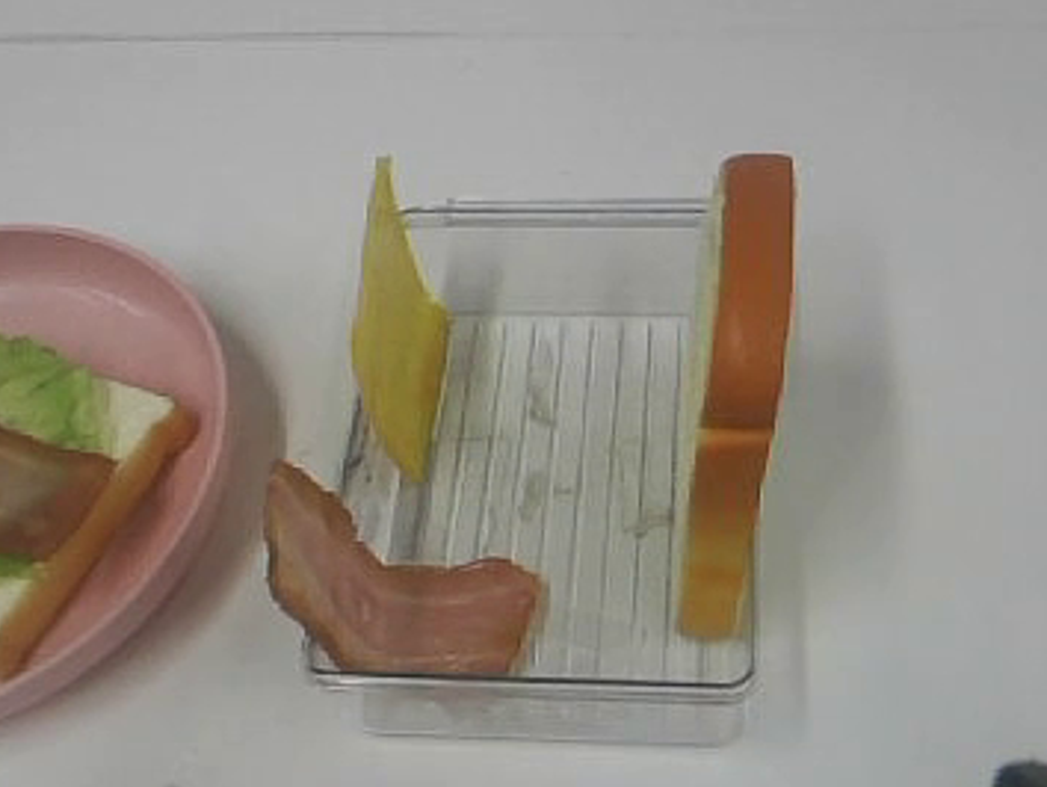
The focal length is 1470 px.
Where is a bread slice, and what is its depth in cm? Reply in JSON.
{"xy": [743, 294], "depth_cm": 38.6}
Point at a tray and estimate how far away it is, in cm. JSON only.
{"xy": [560, 442], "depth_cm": 52.2}
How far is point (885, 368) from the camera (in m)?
0.530
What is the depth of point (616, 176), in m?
0.593
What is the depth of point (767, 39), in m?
0.630
